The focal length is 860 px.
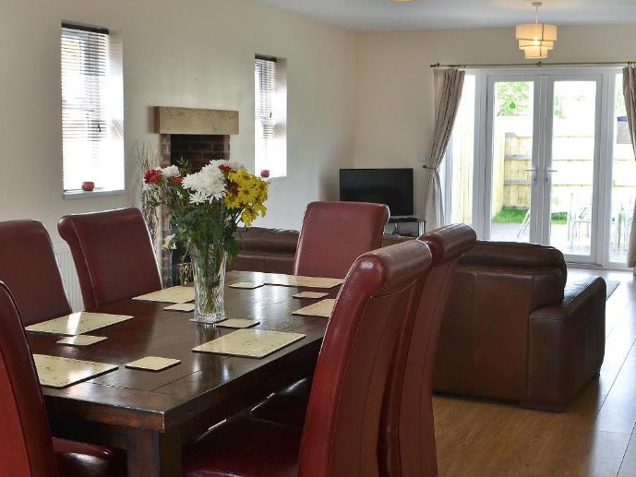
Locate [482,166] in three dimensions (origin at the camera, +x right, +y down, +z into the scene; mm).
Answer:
(1865, -817, 9599)

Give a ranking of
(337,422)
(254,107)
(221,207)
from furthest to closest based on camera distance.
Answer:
1. (254,107)
2. (221,207)
3. (337,422)

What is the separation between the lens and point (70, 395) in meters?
2.13

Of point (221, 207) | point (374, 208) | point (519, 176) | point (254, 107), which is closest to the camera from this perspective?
point (221, 207)

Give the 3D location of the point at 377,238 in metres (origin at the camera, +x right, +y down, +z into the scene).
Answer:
(0.27, 0.00, 3.95)

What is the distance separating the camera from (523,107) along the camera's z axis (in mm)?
9345

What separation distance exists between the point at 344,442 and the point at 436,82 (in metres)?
7.80

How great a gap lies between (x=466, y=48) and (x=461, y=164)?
4.32 ft

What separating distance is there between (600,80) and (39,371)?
787 centimetres

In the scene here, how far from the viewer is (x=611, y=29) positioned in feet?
28.9

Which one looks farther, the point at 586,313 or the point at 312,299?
the point at 586,313

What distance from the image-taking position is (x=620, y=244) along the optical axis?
357 inches

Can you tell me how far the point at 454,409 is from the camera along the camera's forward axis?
4.43 meters

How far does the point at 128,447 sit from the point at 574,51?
801 cm

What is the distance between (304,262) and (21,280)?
1.34m

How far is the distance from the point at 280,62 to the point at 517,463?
5.52 meters

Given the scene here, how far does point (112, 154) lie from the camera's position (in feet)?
20.2

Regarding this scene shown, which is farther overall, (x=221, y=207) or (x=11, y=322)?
(x=221, y=207)

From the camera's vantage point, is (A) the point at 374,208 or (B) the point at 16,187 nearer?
(A) the point at 374,208

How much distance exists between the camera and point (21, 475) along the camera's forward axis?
197 cm

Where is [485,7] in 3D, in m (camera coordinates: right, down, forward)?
(1.54, -2.13, 7.76)

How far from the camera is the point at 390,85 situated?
9.90m

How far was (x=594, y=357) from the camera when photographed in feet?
16.1
